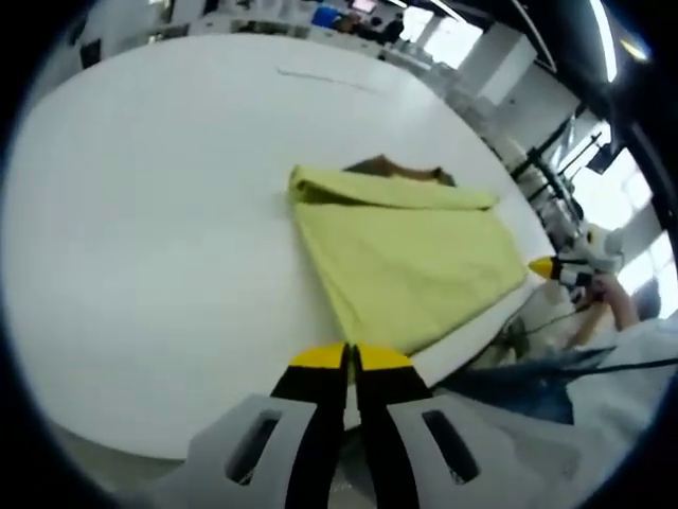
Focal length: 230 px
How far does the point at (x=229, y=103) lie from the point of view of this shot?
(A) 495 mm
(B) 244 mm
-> B
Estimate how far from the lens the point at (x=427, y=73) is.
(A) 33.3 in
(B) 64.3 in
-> B
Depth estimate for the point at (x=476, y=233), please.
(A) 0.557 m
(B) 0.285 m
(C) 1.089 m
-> B
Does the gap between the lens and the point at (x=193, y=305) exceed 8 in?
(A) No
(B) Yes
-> A
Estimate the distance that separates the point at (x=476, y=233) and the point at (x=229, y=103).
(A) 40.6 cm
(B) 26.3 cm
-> A
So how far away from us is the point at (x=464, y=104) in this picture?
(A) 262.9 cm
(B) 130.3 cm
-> A
